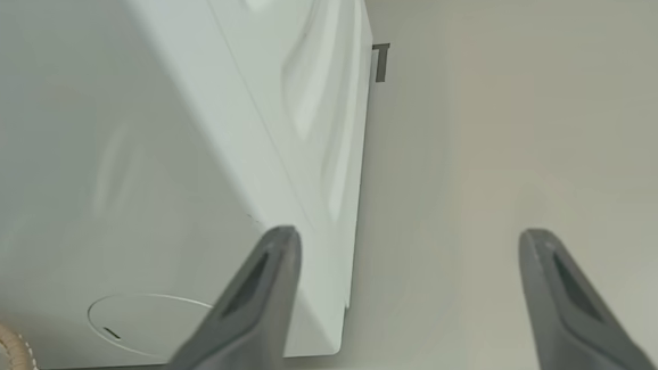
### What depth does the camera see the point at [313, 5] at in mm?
439

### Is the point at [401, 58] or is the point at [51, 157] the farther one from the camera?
point at [401, 58]

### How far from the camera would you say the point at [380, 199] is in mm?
547

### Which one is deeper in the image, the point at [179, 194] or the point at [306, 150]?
point at [306, 150]

